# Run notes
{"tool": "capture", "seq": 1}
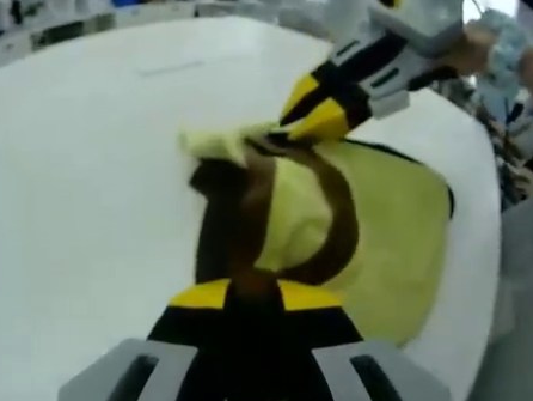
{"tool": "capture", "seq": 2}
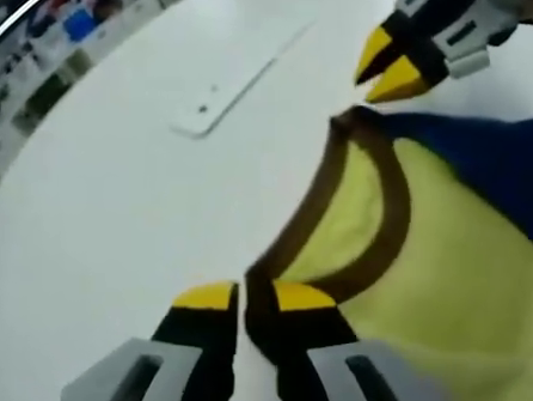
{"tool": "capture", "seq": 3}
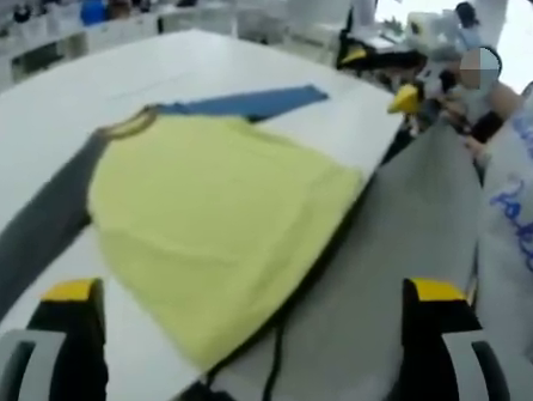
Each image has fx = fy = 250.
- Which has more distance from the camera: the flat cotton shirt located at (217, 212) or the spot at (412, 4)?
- the spot at (412, 4)
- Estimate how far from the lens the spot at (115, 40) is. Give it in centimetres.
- 172.4 centimeters
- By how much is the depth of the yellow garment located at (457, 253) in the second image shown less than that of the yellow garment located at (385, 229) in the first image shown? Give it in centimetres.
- 3.2 centimeters
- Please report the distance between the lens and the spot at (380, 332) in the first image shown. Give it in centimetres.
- 12.7 centimeters
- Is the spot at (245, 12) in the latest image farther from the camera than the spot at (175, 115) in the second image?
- yes
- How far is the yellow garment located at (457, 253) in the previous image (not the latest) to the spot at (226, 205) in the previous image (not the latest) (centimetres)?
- 15.9 centimeters
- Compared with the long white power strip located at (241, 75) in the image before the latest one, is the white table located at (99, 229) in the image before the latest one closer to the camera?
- yes
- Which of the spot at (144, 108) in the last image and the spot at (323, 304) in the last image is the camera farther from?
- the spot at (144, 108) in the last image
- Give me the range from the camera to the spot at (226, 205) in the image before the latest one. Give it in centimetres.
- 18.2 centimeters
